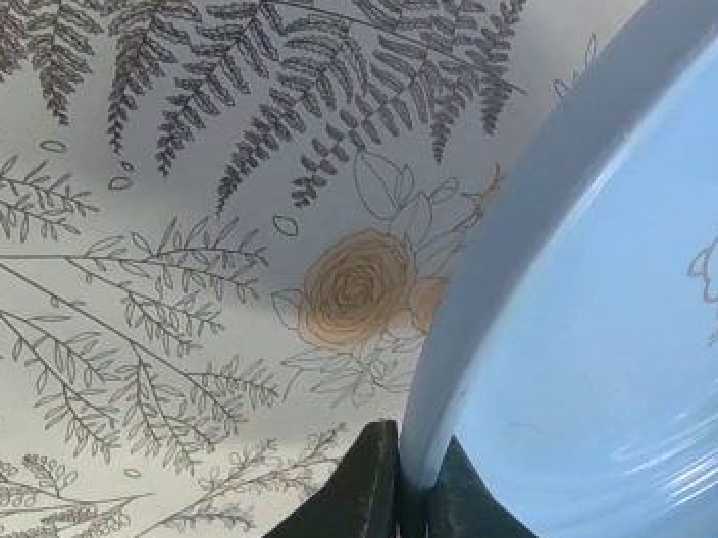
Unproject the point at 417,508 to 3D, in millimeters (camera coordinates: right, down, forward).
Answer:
(9, 36, 117)

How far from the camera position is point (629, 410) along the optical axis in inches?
7.12

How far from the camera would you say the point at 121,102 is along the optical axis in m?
0.181

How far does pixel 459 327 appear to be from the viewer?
0.103 metres

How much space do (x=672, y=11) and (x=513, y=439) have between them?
0.312 feet

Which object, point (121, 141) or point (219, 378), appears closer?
point (121, 141)

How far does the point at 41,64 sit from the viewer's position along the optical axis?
0.169 meters

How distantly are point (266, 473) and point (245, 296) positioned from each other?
70mm

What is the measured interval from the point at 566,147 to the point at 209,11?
0.113 meters

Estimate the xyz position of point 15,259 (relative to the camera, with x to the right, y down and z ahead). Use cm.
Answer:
(-7.6, -0.2, 18.4)

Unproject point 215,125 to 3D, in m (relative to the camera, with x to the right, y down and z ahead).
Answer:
(-0.033, -0.033, 0.194)

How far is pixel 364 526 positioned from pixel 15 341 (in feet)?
0.429

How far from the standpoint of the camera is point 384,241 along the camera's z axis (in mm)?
239

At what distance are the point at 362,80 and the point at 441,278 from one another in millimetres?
75

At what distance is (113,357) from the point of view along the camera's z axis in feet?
0.686

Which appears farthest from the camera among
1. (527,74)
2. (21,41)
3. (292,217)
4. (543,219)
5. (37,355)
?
(527,74)

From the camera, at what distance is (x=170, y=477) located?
23.8cm

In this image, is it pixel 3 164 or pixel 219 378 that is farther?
pixel 219 378

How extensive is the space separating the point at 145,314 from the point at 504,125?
0.117 metres

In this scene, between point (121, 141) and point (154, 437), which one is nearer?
point (121, 141)

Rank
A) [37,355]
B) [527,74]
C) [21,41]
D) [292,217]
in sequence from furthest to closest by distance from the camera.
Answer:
[527,74] > [292,217] > [37,355] > [21,41]

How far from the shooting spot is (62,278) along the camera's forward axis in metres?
0.192

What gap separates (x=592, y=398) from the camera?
0.167 meters
